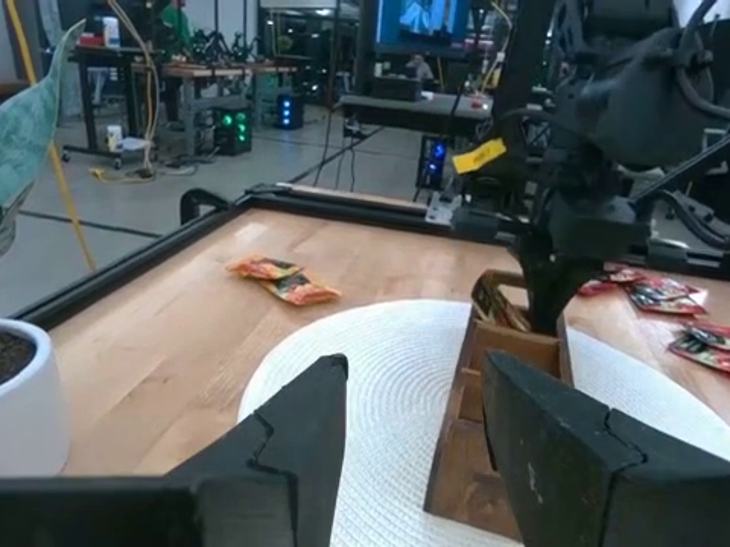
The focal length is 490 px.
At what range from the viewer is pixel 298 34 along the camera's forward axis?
13.785 ft

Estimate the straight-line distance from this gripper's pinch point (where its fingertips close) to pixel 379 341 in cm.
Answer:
34.8

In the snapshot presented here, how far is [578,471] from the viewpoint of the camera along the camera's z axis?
0.216 ft

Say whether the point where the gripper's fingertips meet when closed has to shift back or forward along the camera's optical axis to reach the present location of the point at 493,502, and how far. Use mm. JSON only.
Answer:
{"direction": "forward", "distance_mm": 154}

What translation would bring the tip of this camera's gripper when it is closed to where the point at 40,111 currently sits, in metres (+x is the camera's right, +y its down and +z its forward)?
(-0.169, -0.100, 0.130)

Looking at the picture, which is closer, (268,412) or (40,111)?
(268,412)

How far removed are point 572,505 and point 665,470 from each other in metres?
0.02

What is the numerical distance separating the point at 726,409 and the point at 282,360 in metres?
0.37

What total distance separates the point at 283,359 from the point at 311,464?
353mm

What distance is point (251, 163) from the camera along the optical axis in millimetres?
3918

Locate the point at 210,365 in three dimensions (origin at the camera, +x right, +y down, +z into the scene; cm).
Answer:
(-12.7, 7.5, 40.2)

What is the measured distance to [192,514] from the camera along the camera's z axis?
1.39 inches

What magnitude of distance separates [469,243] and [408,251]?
10.7cm

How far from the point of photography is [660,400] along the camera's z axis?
15.73 inches

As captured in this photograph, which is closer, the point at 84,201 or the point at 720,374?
the point at 720,374

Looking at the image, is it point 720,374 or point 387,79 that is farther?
point 387,79

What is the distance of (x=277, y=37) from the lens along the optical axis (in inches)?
165.19

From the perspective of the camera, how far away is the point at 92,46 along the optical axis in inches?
135.68

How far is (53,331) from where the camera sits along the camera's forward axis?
428 millimetres

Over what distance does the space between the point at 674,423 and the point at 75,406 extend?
44.4 centimetres

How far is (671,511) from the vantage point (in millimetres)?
49

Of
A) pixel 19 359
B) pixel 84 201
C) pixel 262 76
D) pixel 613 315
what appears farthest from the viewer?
pixel 262 76

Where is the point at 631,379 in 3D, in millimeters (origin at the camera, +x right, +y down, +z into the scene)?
(233, 93, 428)

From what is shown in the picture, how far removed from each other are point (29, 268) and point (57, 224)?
598mm

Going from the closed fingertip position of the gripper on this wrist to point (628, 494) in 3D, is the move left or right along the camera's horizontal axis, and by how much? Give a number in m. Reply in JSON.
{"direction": "right", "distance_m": 0.020}

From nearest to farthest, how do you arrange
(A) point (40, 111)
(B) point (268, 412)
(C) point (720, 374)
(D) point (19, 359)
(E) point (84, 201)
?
(B) point (268, 412)
(A) point (40, 111)
(D) point (19, 359)
(C) point (720, 374)
(E) point (84, 201)

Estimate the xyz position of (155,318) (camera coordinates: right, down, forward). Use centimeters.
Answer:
(-19.7, 4.2, 46.2)
